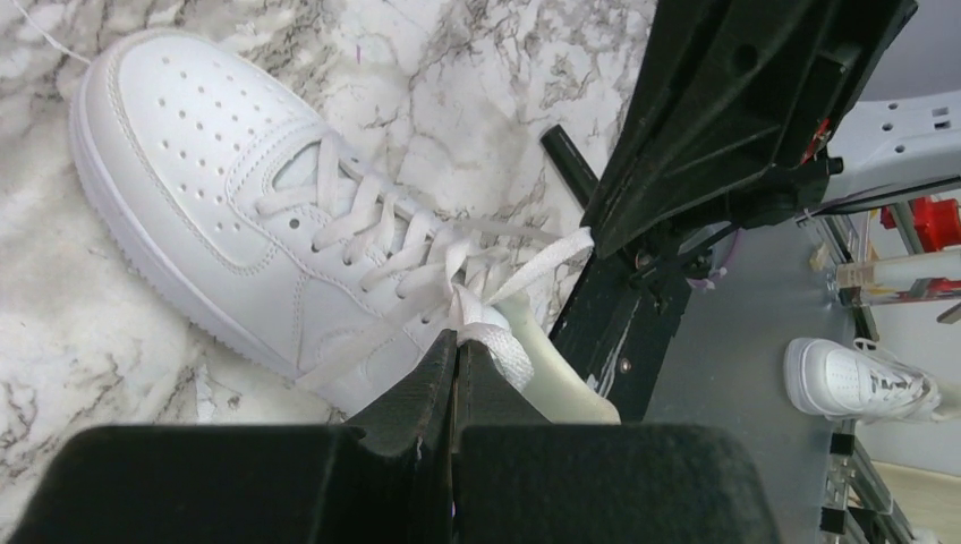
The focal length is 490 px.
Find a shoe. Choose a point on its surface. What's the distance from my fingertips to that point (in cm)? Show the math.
Where the fingertips would meet: at (461, 339), depth ≈ 14.9 cm
Shoe: at (271, 235), depth ≈ 19.5 cm
Ahead = object depth - fingertip depth = 19.5 - 14.9 = 4.6 cm
Right of the fingertips ≈ -7.8 cm
Down from the fingertips ≈ -3.6 cm
Distance = √(ahead² + right² + down²) = √(4.6² + (-7.8)² + (-3.6)²) = 9.7 cm
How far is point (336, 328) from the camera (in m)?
0.204
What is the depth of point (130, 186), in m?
0.191
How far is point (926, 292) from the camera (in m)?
0.666
